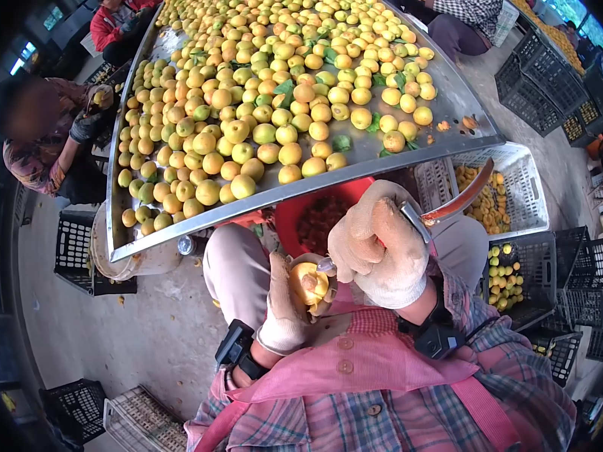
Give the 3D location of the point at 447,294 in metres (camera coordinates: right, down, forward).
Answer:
(0.147, 0.069, 0.192)

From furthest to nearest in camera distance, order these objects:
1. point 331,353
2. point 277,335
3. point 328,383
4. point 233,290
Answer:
1. point 233,290
2. point 277,335
3. point 331,353
4. point 328,383

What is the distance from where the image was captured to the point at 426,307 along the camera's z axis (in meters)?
0.200

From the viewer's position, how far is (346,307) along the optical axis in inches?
13.88

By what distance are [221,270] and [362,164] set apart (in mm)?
330

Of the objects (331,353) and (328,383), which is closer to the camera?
(328,383)

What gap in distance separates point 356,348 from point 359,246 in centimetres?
11.5

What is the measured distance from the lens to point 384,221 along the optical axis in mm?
140

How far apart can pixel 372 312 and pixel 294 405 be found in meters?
0.189

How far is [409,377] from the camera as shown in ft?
0.556

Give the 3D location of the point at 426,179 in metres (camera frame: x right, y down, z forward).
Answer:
(0.471, -0.178, 0.773)

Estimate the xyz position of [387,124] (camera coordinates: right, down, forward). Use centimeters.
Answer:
(18.6, -22.3, 44.6)

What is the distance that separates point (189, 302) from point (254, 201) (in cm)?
67.4

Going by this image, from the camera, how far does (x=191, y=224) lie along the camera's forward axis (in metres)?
0.414

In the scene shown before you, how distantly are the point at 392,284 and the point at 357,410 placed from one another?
13.1 centimetres

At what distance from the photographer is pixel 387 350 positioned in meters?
0.202

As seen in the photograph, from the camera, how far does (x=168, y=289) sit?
852mm

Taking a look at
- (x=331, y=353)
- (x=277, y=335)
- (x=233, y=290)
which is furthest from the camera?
(x=233, y=290)

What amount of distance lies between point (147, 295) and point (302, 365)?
999mm

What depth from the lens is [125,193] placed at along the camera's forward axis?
49.4 centimetres

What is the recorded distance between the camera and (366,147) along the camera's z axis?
0.470 meters

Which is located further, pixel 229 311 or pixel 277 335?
pixel 229 311

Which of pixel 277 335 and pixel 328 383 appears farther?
pixel 277 335
